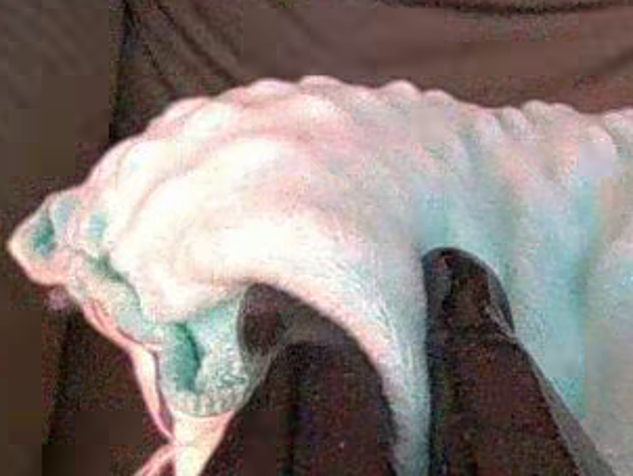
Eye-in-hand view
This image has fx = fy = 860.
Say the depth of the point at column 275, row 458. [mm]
67 millimeters.
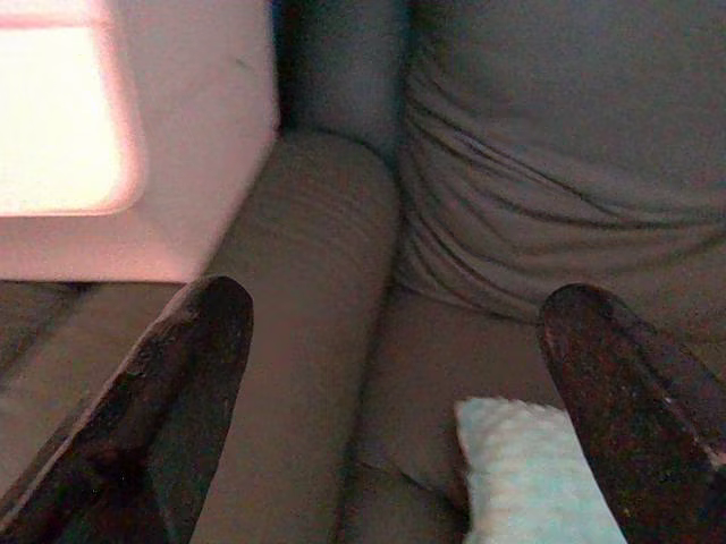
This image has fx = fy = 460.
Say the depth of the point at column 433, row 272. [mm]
573 millimeters.
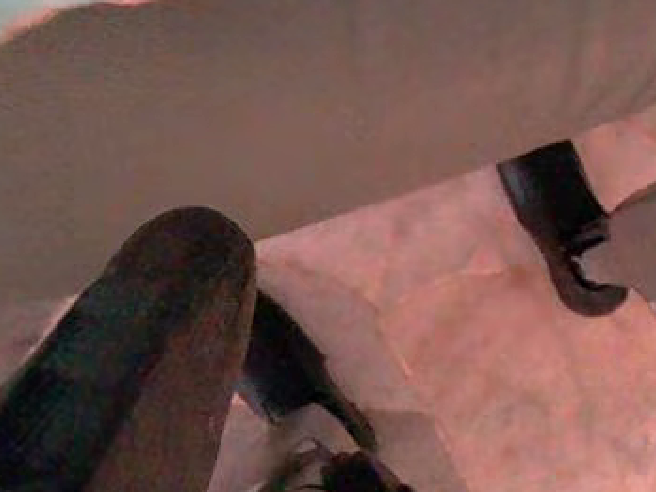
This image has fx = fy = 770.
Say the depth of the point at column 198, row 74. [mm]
174 millimeters.
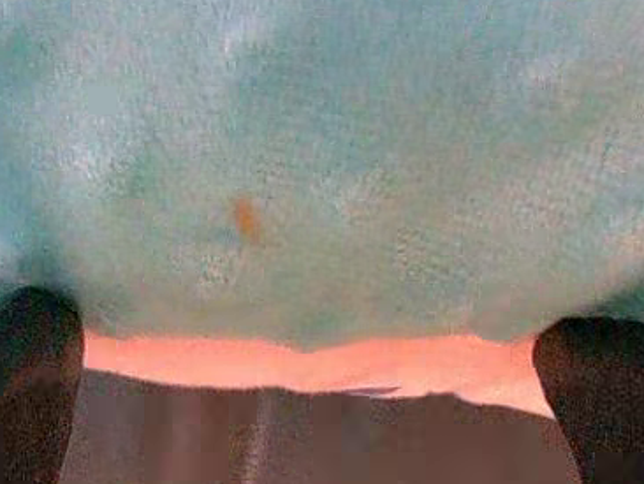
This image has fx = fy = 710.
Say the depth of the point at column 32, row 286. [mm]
86 millimeters.
